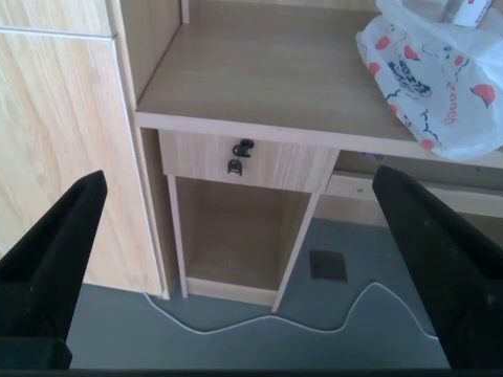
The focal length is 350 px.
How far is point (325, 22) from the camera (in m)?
0.75
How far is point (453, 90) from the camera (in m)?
0.44
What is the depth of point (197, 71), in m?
0.62
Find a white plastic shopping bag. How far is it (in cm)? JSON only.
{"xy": [456, 73], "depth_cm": 43.5}
